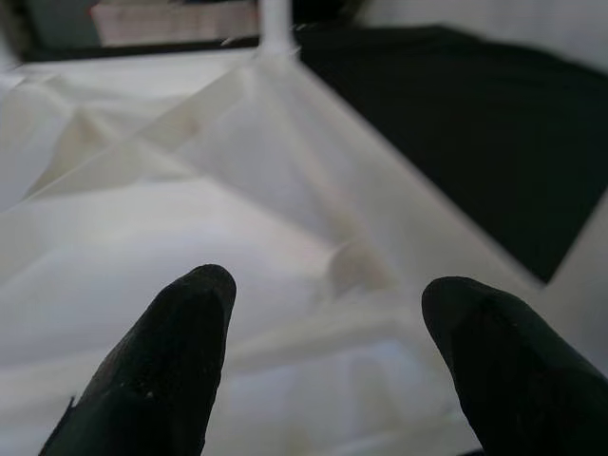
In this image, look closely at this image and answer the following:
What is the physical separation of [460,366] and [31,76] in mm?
475

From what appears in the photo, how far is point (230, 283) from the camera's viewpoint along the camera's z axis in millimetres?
99

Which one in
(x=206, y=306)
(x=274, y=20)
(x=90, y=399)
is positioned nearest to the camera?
(x=90, y=399)

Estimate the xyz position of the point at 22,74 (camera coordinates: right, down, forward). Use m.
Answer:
(-0.290, -0.156, 0.391)

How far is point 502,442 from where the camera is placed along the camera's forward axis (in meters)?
0.070

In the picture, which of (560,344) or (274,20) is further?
(274,20)

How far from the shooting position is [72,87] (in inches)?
15.25

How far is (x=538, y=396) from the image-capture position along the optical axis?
0.209ft

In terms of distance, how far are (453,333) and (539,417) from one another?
1.00 inches

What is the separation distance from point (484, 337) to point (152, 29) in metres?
1.087

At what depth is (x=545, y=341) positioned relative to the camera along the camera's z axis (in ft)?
0.219

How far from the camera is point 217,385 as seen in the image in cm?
8.6

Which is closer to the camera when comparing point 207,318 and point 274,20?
point 207,318

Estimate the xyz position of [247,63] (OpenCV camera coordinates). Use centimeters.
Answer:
(-7.4, -19.8, 46.3)

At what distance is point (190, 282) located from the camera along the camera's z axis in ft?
0.274

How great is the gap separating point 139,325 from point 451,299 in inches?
2.59

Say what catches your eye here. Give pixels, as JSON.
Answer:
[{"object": "ribbed underside", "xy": [190, 190]}]

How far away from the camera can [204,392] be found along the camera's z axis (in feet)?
0.247
